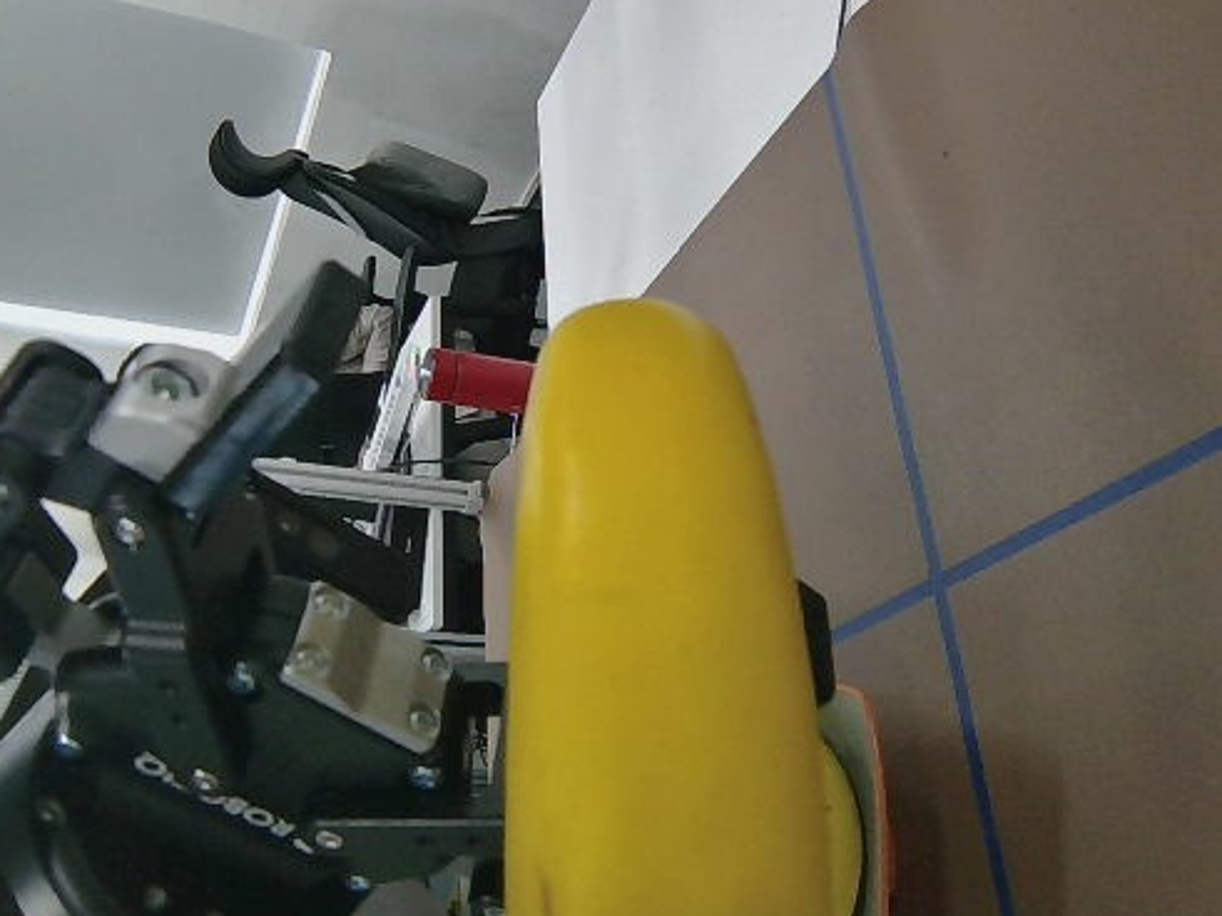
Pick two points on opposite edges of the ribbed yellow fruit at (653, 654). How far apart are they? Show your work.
Actual size ≈ 3.6 cm
Edges: (511, 654), (805, 654)
Size in pixels = 805 - 511 = 294 px
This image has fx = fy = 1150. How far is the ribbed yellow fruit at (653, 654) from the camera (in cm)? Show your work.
Distance = focal length · actual size / size in pixels = 1150 · 3.6 / 294 = 14.1 cm
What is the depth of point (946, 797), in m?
0.643
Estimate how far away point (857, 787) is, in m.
0.633
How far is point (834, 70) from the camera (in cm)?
84.4
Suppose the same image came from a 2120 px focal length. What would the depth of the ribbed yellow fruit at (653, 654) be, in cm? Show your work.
Distance = focal length · actual size / size in pixels = 2120 · 3.6 / 294 = 26.0 cm
